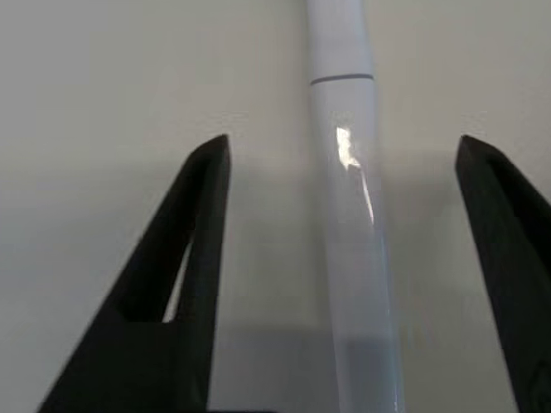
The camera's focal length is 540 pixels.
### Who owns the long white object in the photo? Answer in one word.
Unknown

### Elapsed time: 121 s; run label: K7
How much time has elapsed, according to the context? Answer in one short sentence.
The elapsed time is 121 s.

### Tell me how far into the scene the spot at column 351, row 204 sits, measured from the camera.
~12.8 cm

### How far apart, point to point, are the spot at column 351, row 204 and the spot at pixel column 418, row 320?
~3.7 cm

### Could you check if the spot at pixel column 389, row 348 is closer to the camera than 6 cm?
No

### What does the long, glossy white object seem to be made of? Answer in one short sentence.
It seems to be made of smooth, shiny plastic.

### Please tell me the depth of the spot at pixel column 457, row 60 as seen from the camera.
~14.0 cm

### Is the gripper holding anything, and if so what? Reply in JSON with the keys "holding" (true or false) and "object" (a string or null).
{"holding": false, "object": null}

